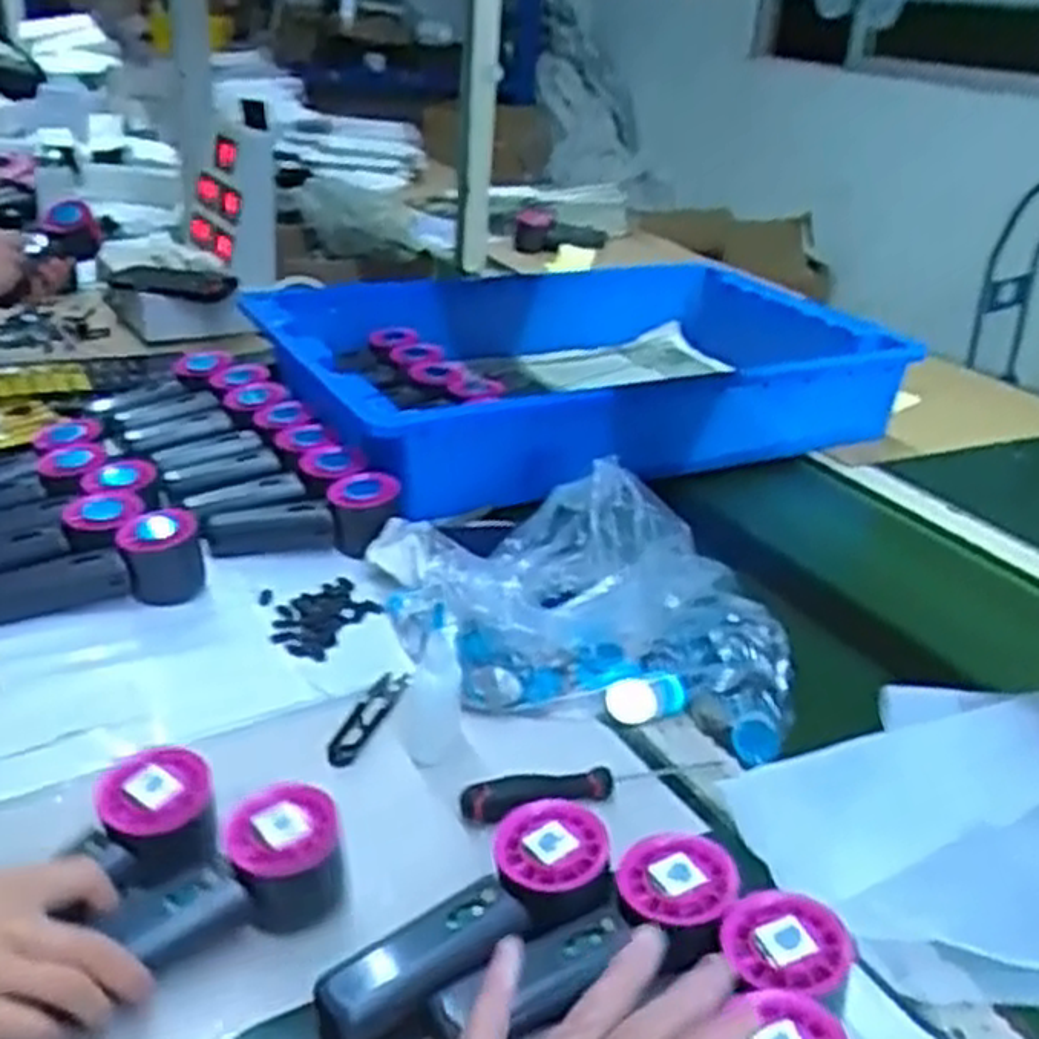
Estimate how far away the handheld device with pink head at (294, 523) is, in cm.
88.2
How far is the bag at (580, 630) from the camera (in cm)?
77.3
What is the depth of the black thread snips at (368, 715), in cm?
70.5
